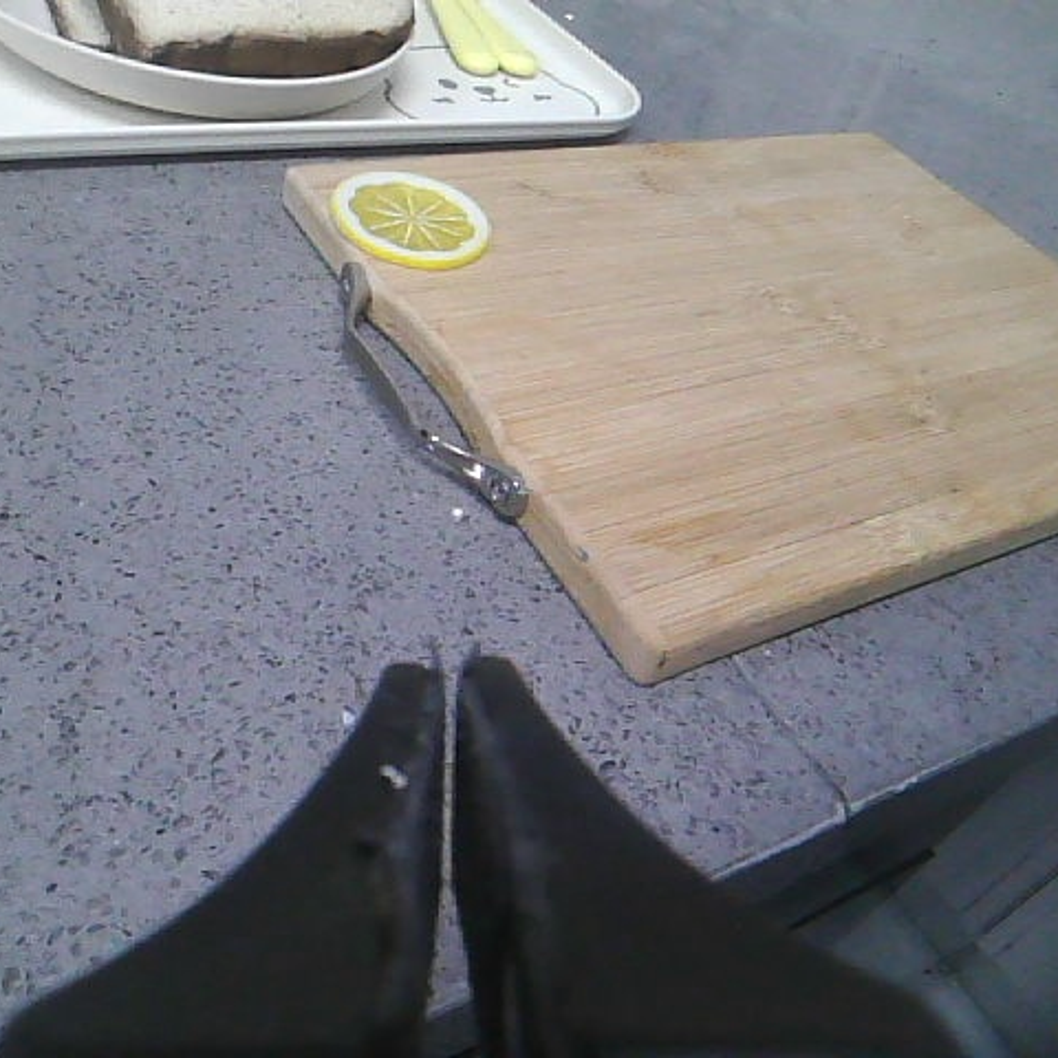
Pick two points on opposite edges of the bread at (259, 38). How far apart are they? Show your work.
Real span ~ 12.4 cm
Opposite edges: (113, 38), (406, 38)
Span in pixels = 406 - 113 = 293 px
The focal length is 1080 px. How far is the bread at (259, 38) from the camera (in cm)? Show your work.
Distance = focal length * real span / span in pixels = 1080 * 12.4 / 293 = 45.7 cm
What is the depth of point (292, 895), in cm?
7.2
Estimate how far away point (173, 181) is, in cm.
40.8
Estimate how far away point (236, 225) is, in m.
0.397
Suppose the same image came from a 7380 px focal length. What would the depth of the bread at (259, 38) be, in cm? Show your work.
Distance = focal length * real span / span in pixels = 7380 * 12.4 / 293 = 312.3 cm
